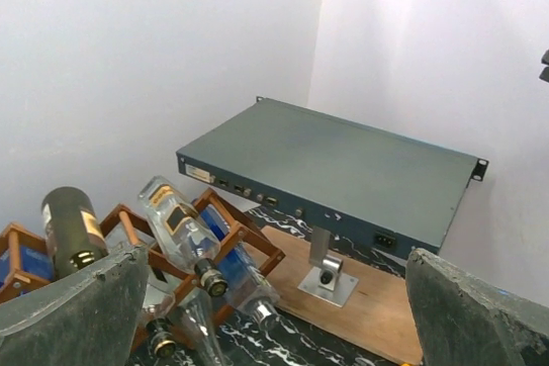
- range the wooden board at pixel x=371, y=322 to the bottle at pixel x=187, y=241: 414 mm
- the bottle at pixel x=187, y=241 width: 68 mm
- which farther the bottle at pixel x=187, y=241 vs the wooden board at pixel x=371, y=322: the wooden board
